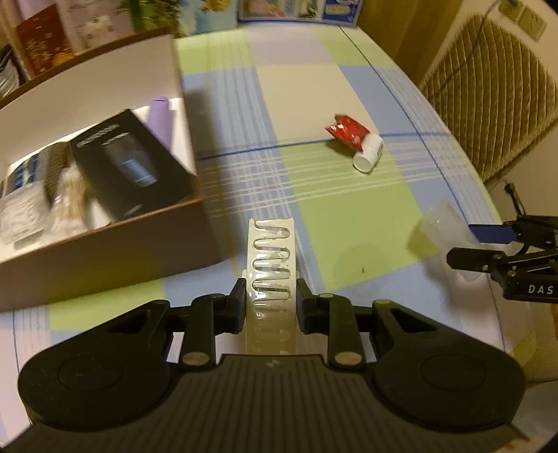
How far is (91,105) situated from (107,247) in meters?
0.251

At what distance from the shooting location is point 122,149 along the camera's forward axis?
0.200 m

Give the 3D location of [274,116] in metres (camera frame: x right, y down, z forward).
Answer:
(0.001, -0.136, 0.315)

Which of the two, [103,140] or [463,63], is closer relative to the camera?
[103,140]

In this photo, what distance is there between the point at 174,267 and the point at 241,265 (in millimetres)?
61

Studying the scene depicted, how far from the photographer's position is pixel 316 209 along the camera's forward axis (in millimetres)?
267

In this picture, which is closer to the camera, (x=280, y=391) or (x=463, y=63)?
(x=280, y=391)

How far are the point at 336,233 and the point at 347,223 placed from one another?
18 mm

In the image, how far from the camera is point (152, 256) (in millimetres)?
166

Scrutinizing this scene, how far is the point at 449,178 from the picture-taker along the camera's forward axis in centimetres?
30.7

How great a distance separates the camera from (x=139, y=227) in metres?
0.125

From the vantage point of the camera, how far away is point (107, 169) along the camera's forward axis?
18.8 centimetres

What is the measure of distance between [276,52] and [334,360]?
1.518ft

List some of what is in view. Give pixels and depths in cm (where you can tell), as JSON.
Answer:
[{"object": "black carton", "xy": [129, 167], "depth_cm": 19.6}, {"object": "quilted chair", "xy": [488, 87]}, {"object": "purple tube", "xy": [160, 115], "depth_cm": 27.2}, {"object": "cup", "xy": [441, 223], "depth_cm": 19.1}, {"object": "red packet", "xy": [347, 131], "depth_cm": 27.8}, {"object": "open brown cardboard box", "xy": [105, 244], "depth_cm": 12.7}]

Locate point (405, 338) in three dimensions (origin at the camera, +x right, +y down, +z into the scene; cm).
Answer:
(3.9, 3.4, 6.5)

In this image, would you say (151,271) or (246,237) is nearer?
(151,271)

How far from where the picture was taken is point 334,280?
0.777 feet

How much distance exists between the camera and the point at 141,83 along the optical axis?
10.39 inches
